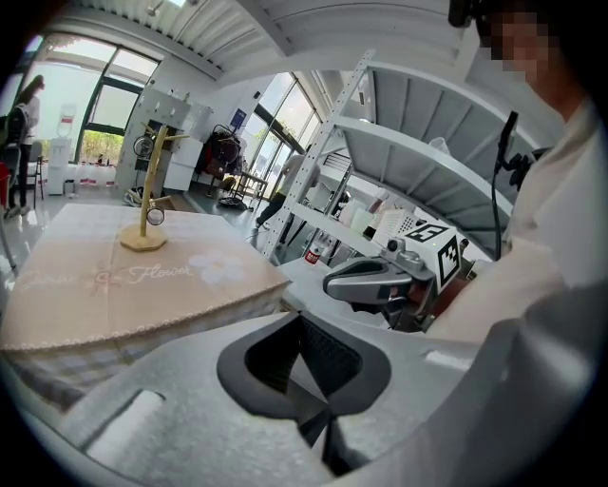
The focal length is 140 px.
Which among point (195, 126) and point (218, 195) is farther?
point (218, 195)

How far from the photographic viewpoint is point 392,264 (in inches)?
7.21

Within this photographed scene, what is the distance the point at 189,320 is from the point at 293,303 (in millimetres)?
469

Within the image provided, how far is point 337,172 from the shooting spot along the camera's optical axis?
649.5 cm

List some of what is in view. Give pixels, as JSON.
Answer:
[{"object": "mug tree", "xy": [148, 204]}]

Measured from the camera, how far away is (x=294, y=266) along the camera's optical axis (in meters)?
0.89

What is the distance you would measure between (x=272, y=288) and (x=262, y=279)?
4.7 centimetres

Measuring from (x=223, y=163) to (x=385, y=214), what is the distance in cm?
328.7

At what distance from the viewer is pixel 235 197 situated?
3.15 meters

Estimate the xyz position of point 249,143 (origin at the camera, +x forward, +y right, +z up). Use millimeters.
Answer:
(3589, -1540, 2880)

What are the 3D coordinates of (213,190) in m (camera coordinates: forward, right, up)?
(3.095, -2.177, 1.246)

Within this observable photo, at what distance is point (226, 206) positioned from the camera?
2665mm

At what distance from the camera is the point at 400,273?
6.31 inches

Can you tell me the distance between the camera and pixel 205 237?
53.0 centimetres

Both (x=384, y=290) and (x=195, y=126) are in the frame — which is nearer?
(x=384, y=290)

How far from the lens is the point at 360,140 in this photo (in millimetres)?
572

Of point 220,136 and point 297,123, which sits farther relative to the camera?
point 297,123

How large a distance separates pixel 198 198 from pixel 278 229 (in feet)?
8.69
